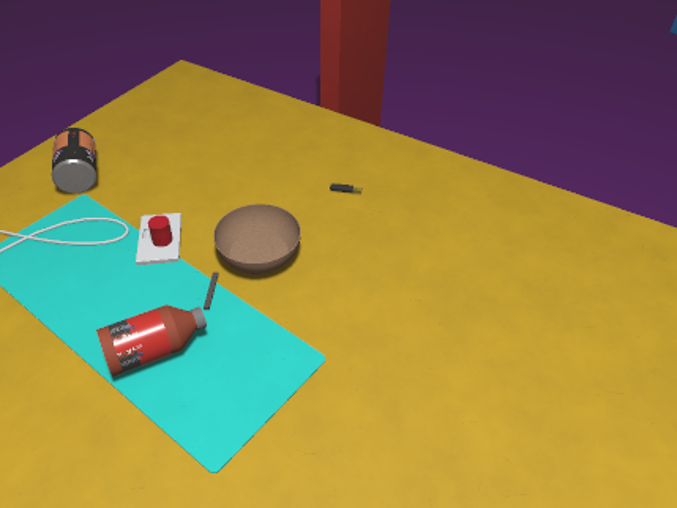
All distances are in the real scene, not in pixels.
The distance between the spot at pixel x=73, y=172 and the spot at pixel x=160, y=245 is 22.8 cm.
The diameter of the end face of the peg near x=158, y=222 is 3.3 cm.
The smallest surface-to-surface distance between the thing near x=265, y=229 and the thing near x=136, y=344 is 9.2 cm.
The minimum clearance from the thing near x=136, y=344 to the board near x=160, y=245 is 12.9 cm.
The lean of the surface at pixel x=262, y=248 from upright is 90 deg.
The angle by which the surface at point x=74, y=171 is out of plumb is 1 deg.
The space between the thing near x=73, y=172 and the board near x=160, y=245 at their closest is 12.6 cm.
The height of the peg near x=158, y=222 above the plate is 3.9 cm.
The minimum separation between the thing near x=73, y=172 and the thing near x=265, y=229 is 27.2 cm.
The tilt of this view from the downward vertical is 45 deg.
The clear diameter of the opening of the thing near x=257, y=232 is 13.2 cm.
